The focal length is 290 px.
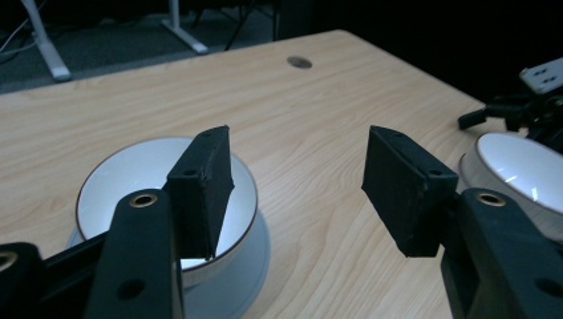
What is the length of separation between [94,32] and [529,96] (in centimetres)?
212.2

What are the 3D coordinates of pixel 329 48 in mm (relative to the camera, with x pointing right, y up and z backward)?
(103, 237, -612)

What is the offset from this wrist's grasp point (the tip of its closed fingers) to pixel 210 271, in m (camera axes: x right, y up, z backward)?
(-0.048, -0.073, -0.069)

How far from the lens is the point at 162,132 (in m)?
0.34

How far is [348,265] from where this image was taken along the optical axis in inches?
10.23

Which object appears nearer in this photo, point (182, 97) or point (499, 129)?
point (182, 97)

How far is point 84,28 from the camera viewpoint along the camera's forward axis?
1756 mm

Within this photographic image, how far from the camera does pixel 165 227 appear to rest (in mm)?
63

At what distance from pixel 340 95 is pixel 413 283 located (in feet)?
1.02

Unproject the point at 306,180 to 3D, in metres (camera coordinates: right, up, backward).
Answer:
(0.027, -0.023, -0.324)

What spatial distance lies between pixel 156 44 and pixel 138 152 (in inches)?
72.79

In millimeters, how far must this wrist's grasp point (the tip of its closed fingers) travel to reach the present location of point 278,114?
302

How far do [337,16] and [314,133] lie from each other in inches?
44.07

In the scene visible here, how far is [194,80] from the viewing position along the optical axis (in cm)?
42.6

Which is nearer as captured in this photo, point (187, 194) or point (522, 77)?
point (187, 194)

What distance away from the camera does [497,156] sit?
0.28 meters

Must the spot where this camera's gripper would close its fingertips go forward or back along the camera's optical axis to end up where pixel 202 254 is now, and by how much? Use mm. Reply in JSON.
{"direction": "back", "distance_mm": 23}

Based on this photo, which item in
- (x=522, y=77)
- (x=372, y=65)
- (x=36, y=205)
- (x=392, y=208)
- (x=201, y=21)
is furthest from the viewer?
(x=201, y=21)

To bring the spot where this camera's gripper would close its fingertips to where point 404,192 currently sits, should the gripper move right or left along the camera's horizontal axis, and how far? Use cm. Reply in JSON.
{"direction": "right", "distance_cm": 3.2}

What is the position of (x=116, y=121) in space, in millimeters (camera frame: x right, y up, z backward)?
(-192, 44, -333)

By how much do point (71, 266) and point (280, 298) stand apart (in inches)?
7.45

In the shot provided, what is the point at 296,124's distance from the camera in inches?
15.58

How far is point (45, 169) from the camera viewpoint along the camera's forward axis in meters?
0.27

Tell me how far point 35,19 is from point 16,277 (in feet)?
6.27

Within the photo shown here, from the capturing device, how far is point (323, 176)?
0.33 meters

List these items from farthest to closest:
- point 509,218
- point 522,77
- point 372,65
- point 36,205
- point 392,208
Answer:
point 372,65 → point 522,77 → point 36,205 → point 392,208 → point 509,218

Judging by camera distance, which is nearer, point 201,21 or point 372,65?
point 372,65
